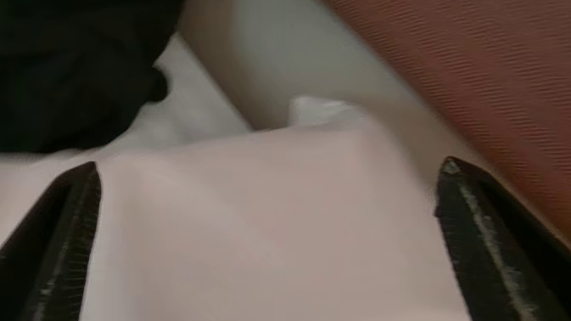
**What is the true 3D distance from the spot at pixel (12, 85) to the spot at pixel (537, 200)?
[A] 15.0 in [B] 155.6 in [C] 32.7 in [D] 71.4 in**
[A]

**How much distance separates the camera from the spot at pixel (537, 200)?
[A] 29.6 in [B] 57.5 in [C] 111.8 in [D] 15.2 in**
[D]

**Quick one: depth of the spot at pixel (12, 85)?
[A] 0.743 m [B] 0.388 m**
[B]

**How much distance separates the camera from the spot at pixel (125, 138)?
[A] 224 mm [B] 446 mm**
[B]

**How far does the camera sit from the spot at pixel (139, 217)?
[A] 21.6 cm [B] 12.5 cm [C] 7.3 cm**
[A]

